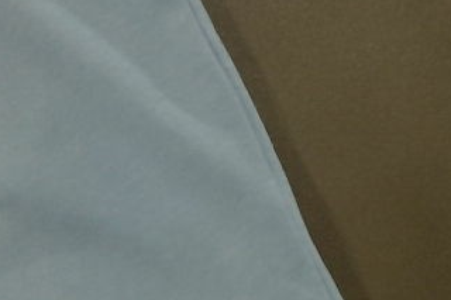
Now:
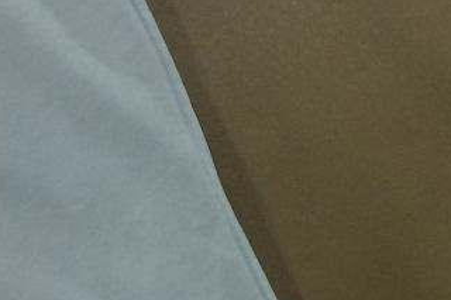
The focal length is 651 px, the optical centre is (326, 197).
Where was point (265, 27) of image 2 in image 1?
[343, 70]
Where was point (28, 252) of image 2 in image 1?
[125, 298]
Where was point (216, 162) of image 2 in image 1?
[300, 206]
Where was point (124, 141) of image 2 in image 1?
[212, 188]
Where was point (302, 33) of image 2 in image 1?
[379, 74]
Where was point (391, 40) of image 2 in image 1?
out of view
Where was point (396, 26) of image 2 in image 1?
out of view
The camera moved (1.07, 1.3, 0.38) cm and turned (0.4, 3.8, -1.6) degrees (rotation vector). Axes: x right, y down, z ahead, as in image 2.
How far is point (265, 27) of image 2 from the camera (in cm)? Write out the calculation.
Same point in image 1: (343, 70)
Lens distortion: small
Without the rotation = (343, 70) rotated by (-0.4, -3.8, 1.6) degrees = (303, 75)
Shift in y = 75 - 27 = 48 px
Pixels from centre = 75 - 197 = -122 px
Depth = (focal length × move down - pixels from centre × move ahead) / shift = (651 × 1.3 - (-122) × 0.38) / 48 = (846.3 - (-46.36)) / 48 = 892.66 / 48 = 18.6 cm
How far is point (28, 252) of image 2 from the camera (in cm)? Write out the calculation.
Same point in image 1: (125, 298)
Lens distortion: small
Without the rotation = (125, 298) rotated by (-0.4, -3.8, 1.6) degrees = (73, 299)
Shift in y = 299 - 252 = 47 px
Pixels from centre = 299 - 197 = 102 px
Depth = (focal length × move down - pixels from centre × move ahead) / shift = (651 × 1.3 - 102 × 0.38) / 47 = (846.3 - 38.76) / 47 = 807.54 / 47 = 17.2 cm
